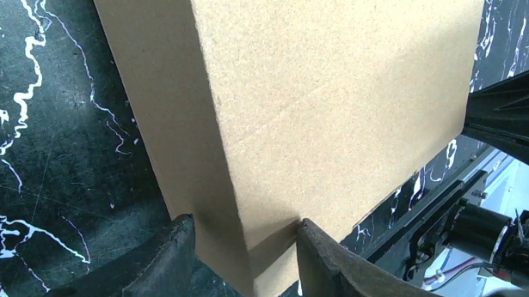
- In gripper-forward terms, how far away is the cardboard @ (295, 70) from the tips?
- ~2.0 centimetres.
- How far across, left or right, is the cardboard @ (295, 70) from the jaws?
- Right: 1.7 centimetres.
